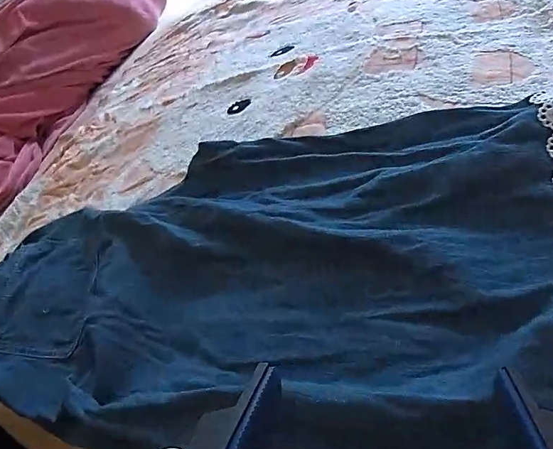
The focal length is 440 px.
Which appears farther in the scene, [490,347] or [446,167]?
[446,167]

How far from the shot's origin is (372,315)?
176 millimetres

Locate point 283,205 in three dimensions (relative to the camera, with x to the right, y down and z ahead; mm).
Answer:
(4, -10, 241)

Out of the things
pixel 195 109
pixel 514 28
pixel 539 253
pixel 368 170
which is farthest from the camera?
pixel 195 109

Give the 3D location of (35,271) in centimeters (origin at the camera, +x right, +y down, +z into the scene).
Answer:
(-20.0, 3.2, 31.6)

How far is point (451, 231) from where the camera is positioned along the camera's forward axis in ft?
0.597

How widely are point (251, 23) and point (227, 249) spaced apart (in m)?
0.528

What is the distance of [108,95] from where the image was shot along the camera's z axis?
0.774m

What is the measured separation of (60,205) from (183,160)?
8.54 inches

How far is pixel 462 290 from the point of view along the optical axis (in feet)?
0.527

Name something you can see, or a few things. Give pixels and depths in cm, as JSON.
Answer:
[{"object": "back pocket", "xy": [34, 310], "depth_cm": 30.2}, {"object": "pants", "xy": [318, 261], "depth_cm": 20.5}]

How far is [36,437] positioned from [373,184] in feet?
1.041

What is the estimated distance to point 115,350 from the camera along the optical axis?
24.5 centimetres

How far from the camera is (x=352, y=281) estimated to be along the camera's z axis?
0.190 m

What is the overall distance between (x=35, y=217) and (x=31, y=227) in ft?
0.084

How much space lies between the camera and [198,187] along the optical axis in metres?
0.309

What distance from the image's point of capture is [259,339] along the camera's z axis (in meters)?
0.198

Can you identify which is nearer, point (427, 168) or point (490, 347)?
point (490, 347)
